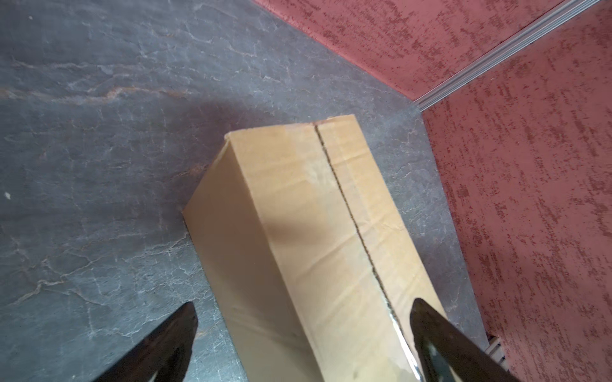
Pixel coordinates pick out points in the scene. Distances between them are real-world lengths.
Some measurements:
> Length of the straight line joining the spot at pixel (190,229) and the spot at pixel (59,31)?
They're about 23.8 centimetres apart.
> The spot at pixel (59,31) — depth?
About 22.6 centimetres from the camera.
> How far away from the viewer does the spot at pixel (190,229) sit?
Depth: 23.2 centimetres.
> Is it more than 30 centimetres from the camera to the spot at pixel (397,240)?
no
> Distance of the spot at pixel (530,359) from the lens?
Its depth is about 54.6 centimetres.
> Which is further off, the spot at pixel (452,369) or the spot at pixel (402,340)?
I think the spot at pixel (402,340).
